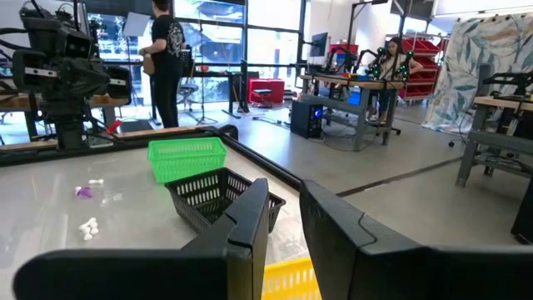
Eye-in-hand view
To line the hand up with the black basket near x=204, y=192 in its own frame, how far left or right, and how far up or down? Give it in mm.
left by 111 mm, then down by 170 mm
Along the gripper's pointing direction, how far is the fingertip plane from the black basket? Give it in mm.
~295 mm
